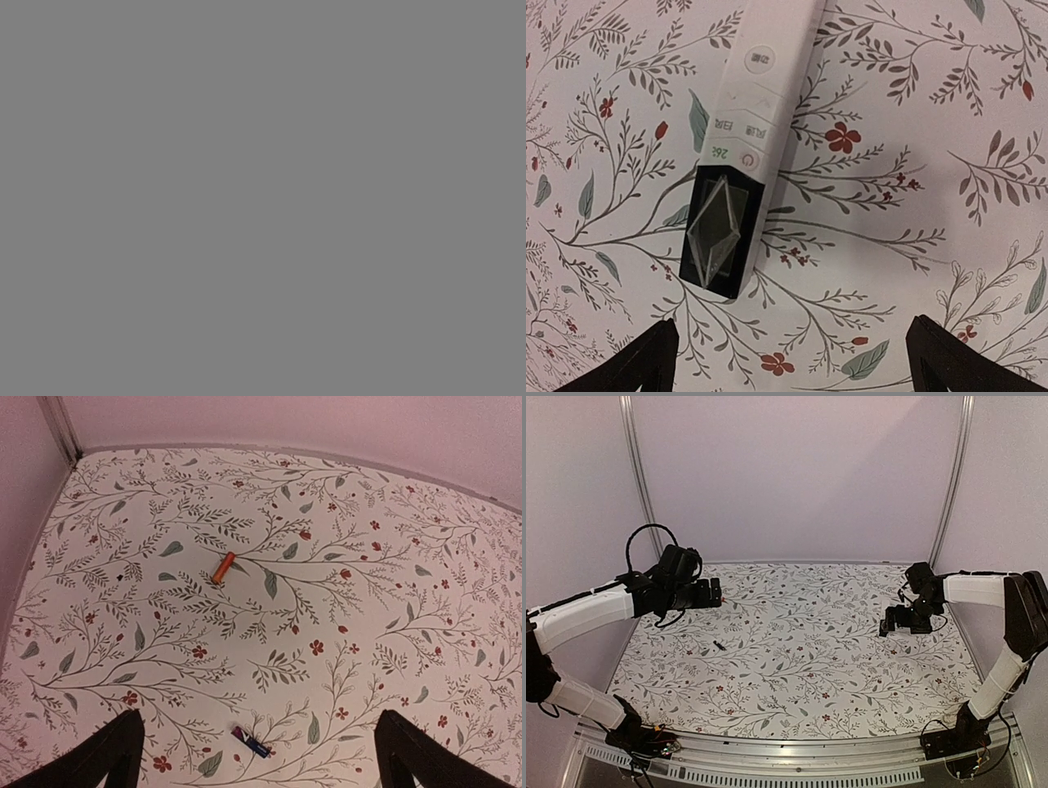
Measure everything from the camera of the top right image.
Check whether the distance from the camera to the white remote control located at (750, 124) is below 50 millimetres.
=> no
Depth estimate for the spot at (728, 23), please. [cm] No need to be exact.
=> about 12 centimetres
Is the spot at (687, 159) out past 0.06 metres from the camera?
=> yes
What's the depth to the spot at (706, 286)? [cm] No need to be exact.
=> about 11 centimetres
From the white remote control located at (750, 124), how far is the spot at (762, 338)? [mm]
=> about 111 millimetres
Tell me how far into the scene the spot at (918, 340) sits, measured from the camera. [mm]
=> about 85 millimetres
